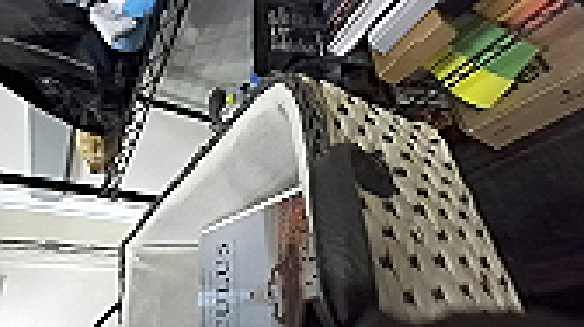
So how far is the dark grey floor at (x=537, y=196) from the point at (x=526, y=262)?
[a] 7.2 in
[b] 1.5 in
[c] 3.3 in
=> [a] 7.2 in
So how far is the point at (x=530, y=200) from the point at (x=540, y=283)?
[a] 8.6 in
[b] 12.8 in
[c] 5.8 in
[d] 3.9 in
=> [a] 8.6 in
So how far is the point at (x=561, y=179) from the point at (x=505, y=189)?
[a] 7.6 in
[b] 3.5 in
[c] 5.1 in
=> [c] 5.1 in
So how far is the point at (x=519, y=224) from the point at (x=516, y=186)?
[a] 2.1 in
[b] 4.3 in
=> [b] 4.3 in
